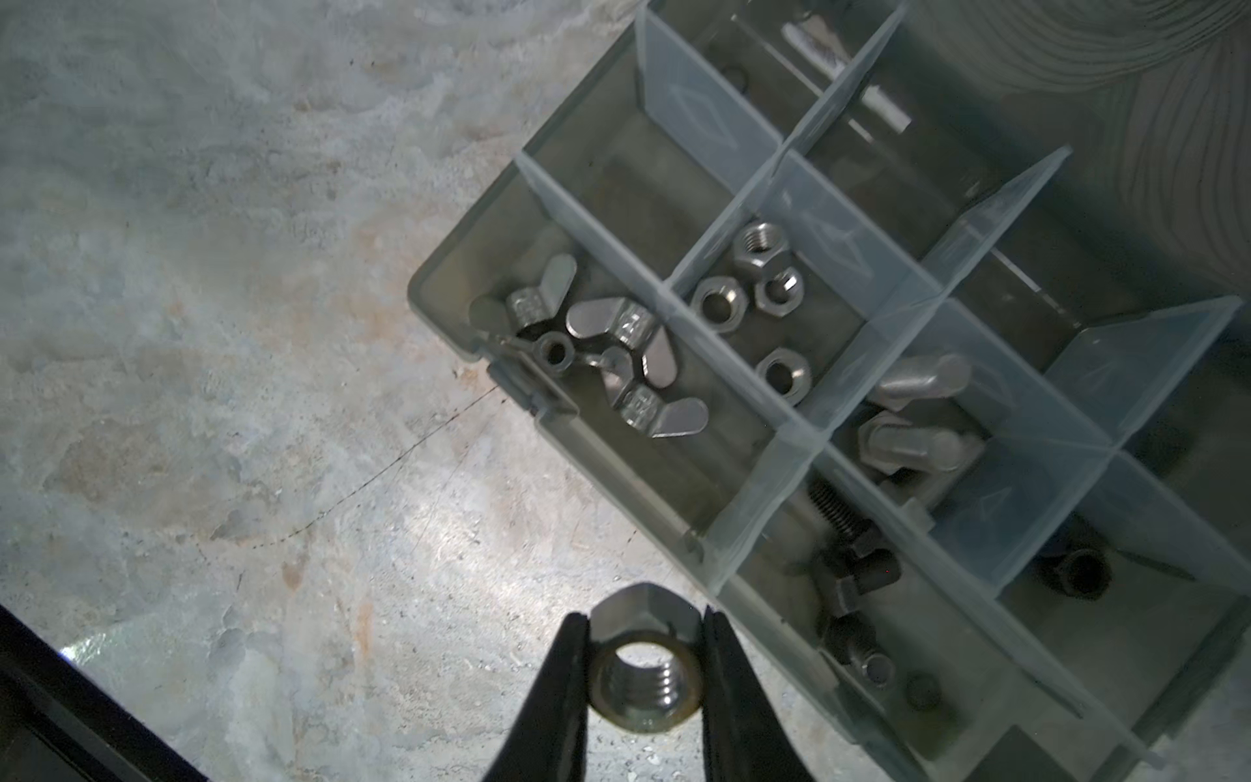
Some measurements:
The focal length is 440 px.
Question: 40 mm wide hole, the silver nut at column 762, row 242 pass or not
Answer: yep

